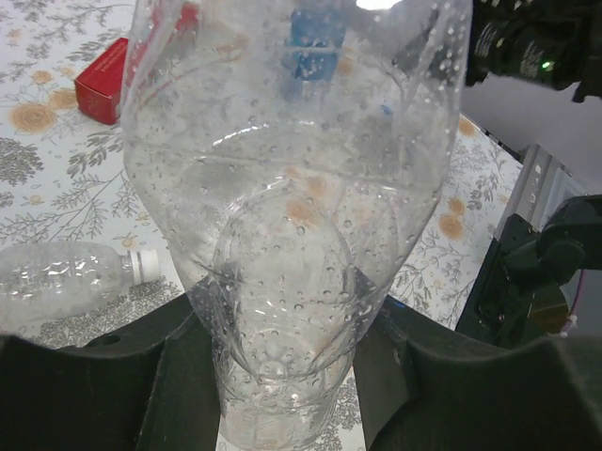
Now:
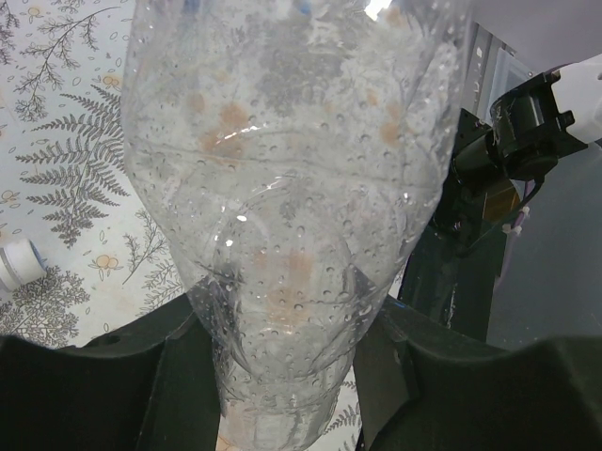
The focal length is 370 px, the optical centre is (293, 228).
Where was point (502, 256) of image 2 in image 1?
hidden
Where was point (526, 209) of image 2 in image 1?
[573, 317]
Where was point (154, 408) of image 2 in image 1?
on the gripper
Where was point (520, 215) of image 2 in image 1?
[567, 323]
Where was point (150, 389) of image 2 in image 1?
on the gripper
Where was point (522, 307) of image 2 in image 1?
hidden
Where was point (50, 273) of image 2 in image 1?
[158, 280]
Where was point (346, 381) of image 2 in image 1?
hidden
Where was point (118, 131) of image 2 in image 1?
hidden
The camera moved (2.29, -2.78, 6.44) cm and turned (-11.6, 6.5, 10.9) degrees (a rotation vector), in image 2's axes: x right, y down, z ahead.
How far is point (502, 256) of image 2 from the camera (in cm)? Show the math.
Match in image 1: hidden, so can't triangulate
Depth by eye ≈ 46.3 cm
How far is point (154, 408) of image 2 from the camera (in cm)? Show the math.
Match in image 1: it moves with the camera, so can't triangulate
Depth by eye ≈ 6.5 cm
